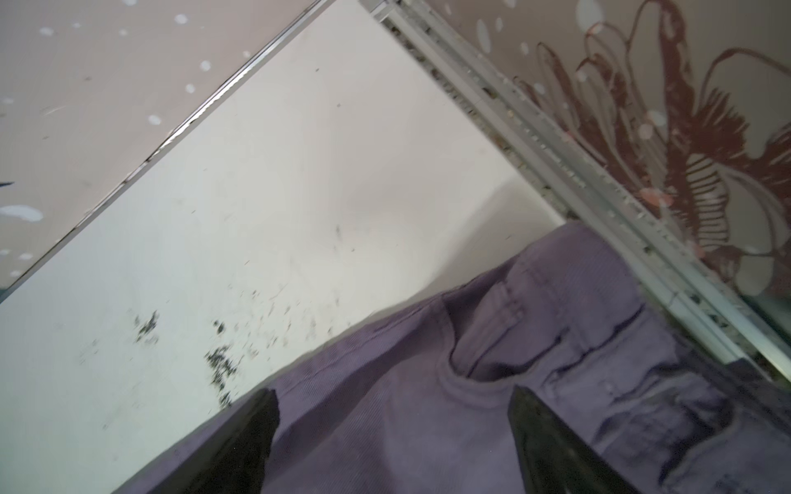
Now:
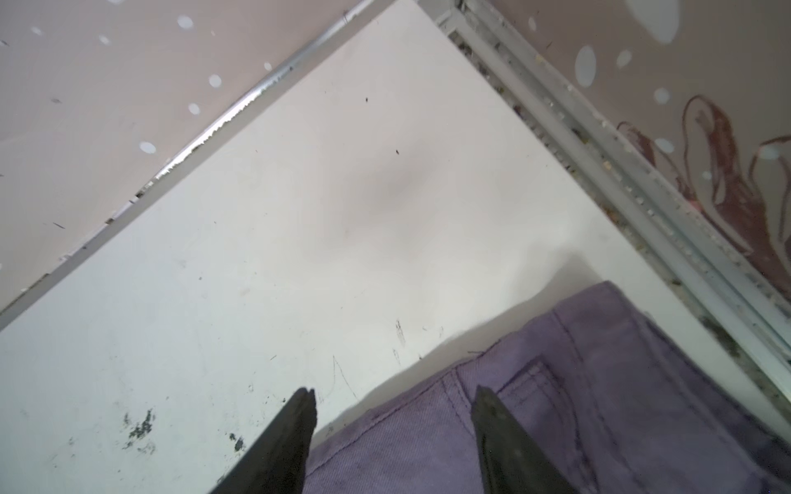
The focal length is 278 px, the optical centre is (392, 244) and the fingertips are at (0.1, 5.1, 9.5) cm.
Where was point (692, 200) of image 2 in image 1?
[567, 130]
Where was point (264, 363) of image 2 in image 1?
[240, 267]
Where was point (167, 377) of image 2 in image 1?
[167, 287]
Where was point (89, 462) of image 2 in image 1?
[109, 355]
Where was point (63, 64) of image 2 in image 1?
[94, 51]
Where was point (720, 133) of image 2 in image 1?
[558, 69]
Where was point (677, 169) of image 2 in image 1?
[551, 107]
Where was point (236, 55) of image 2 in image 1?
[221, 45]
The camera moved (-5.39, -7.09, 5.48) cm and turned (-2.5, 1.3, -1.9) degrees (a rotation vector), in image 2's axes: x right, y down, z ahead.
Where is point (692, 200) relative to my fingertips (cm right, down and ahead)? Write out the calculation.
Match in image 1: (567, 130)
Lens distortion: small
Without the rotation = (567, 130) rotated by (2.5, -1.3, 1.9) degrees = (565, 123)
Shift in x = 565 - 692 = -127 px
Pixels from centre = 565 - 392 = 173 px
Depth = (focal length × move right - pixels from centre × move ahead) / shift = (278 × (-5.39) - 173 × 5.48) / (-127) = (-1498.42 - 948.04) / (-127) = -2446.46 / (-127) = 19.3 cm
Right of the camera ≈ 20.9 cm
Down from the camera ≈ -2.9 cm
Offset = (right, down, depth) - fingertips = (20.9, -2.9, 19.3) - (0.1, 5.1, 9.5) = (20.8, -8.0, 9.8) cm
Between the fingers? no
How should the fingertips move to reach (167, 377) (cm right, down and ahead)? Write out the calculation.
Match in image 1: (167, 287)
Lens distortion: small
Without the rotation = (167, 287) rotated by (2.5, -1.3, 1.9) degrees = (156, 268)
Shift in y = 268 - 377 = -109 px
Pixels from centre = 268 - 244 = 24 px
Depth = (focal length × move down - pixels from centre × move ahead) / shift = (278 × (-7.09) - 24 × 5.48) / (-109) = (-1971.02 - 131.52) / (-109) = -2102.54 / (-109) = 19.3 cm
Right of the camera ≈ -15.8 cm
Down from the camera ≈ 8.7 cm
Offset = (right, down, depth) - fingertips = (-15.8, 8.7, 19.3) - (0.1, 5.1, 9.5) = (-15.9, 3.6, 9.8) cm
Between the fingers? no
